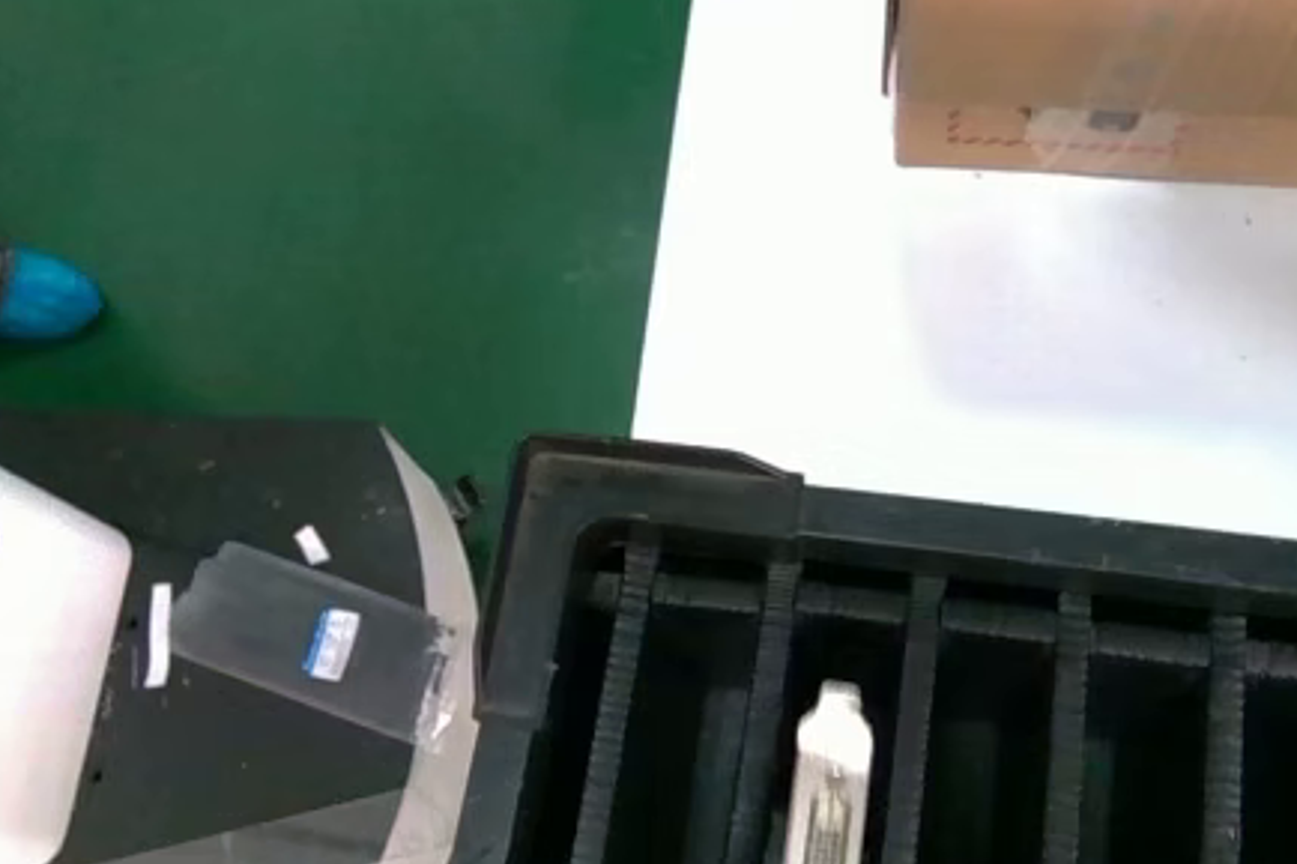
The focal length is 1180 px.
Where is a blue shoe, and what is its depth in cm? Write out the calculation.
Position in the image: (25, 294)
Opposite edges: (33, 343), (63, 261)
Span in the image = sqrt((63 - 33)^2 + (343 - 261)^2) = 87 px
True span: about 9.8 cm
Distance = focal length * true span / span in the image = 1180 * 9.8 / 87 = 132.9 cm
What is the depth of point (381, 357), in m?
1.284
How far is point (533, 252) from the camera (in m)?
1.302
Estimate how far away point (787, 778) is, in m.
0.317
